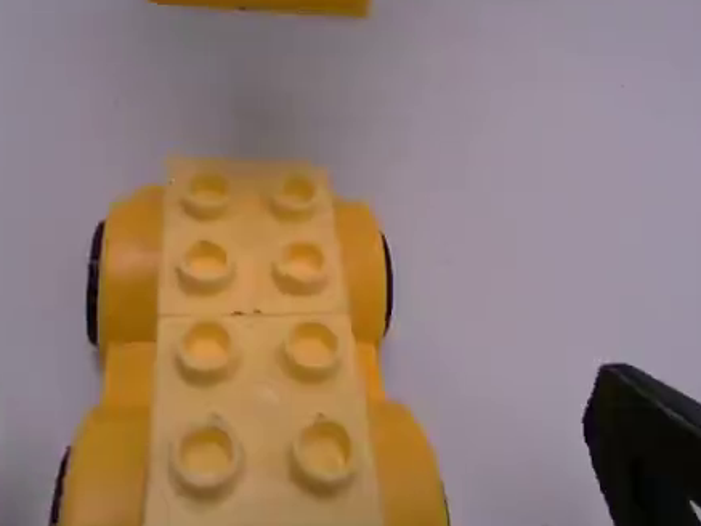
<question>what is distance of the yellow toy car at (244, 430) to the camera
[centimeters] Roughly is fine. Say it as you would aloud.</question>
<answer>nine centimetres</answer>
